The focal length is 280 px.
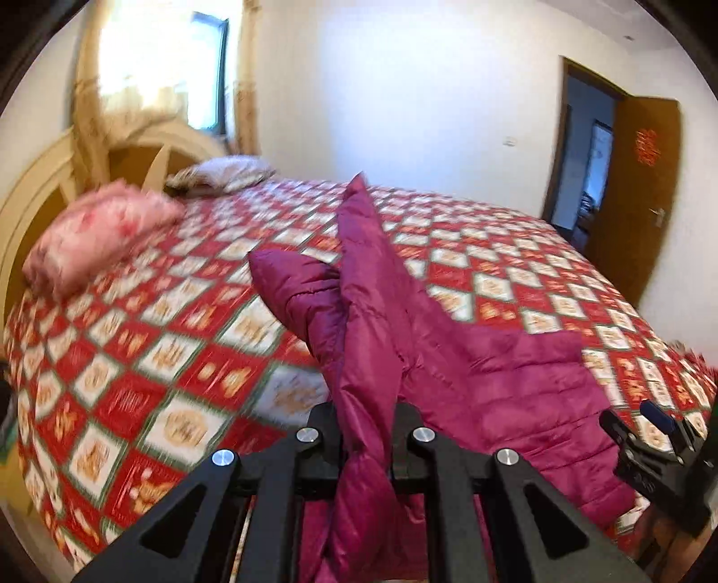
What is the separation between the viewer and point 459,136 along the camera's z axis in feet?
5.973

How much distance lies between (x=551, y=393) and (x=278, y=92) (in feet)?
8.602

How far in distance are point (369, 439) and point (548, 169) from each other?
104.97 inches

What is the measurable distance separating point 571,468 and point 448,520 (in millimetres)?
278

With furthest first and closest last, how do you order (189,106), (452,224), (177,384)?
(189,106) > (452,224) > (177,384)

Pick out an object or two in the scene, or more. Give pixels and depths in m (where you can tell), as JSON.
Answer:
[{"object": "curtained window", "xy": [158, 76]}, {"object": "magenta padded jacket", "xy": [493, 382], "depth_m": 0.281}, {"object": "cream headboard", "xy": [36, 189]}, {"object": "pink pillow", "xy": [94, 233]}, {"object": "open brown door", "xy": [641, 197]}, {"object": "grey patterned pillow", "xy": [224, 175], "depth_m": 1.121}]

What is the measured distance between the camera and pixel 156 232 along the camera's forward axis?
0.696 meters

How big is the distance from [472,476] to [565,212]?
4.745 metres

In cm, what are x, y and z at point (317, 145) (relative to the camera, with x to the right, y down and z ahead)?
(-37.7, -139.1, 203.1)

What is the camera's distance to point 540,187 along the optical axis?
1892mm

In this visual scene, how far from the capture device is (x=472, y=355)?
30.5 cm

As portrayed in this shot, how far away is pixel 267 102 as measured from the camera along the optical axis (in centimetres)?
178.2

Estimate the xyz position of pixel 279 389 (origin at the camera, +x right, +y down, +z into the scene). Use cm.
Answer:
(-9.7, 9.5, 30.4)

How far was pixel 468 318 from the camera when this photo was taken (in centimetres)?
44.4

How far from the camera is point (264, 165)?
1442 millimetres

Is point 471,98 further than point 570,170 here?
No

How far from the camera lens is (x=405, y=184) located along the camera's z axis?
212.6 cm

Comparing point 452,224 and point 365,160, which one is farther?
point 365,160
